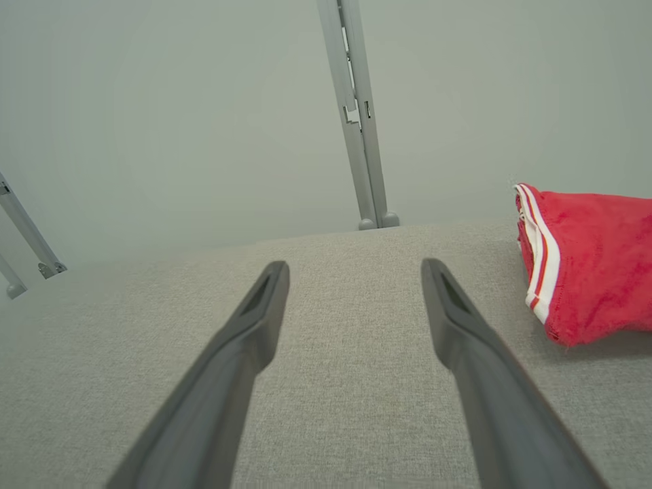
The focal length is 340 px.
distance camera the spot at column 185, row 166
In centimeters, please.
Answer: I'd say 80.6 centimeters.
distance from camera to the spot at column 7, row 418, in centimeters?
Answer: 31.3 centimeters, roughly.
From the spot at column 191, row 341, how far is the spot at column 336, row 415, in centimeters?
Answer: approx 17.8 centimeters
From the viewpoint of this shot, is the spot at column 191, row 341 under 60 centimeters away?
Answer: Yes
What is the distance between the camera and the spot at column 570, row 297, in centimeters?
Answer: Its depth is about 21.8 centimeters.
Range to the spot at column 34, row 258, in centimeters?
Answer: The spot at column 34, row 258 sits about 100.3 centimeters away.
